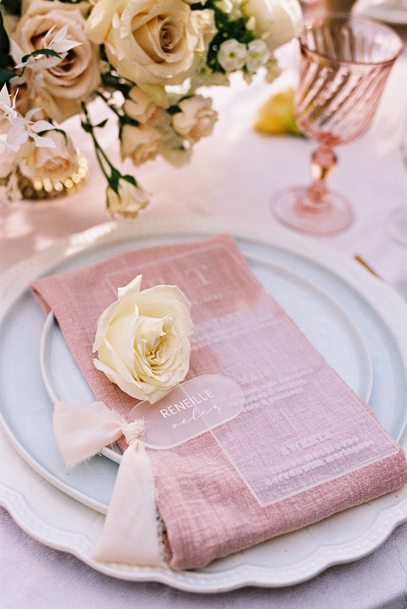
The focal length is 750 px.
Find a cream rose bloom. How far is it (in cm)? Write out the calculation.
Location: (145, 340)
Edge pixels: (137, 398), (154, 287)
Apparent size = sqrt((154 - 137)**2 + (398 - 287)**2) = 112 px
Real size ~ 6.4 cm
Distance = focal length * real size / apparent size = 750 * 6.4 / 112 = 42.9 cm
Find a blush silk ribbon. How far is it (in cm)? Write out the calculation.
Location: (128, 486)
Edge pixels: (85, 407), (150, 566)
Apparent size = sqrt((150 - 85)**2 + (566 - 407)**2) = 172 px
Real size ~ 9.0 cm
Distance = focal length * real size / apparent size = 750 * 9.0 / 172 = 39.2 cm
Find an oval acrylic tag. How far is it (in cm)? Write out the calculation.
Location: (189, 410)
Edge pixels: (130, 422), (240, 389)
Apparent size = sqrt((240 - 130)**2 + (422 - 389)**2) = 115 px
Real size ~ 6.7 cm
Distance = focal length * real size / apparent size = 750 * 6.7 / 115 = 43.7 cm
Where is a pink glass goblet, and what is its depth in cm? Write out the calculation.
Location: (335, 110)
Edge pixels: (306, 232), (357, 17)
Apparent size = sqrt((357 - 306)**2 + (232 - 17)**2) = 221 px
Real size ~ 18.0 cm
Distance = focal length * real size / apparent size = 750 * 18.0 / 221 = 61.1 cm
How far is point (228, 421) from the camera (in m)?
0.431
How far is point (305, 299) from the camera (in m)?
0.520
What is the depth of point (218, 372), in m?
0.455
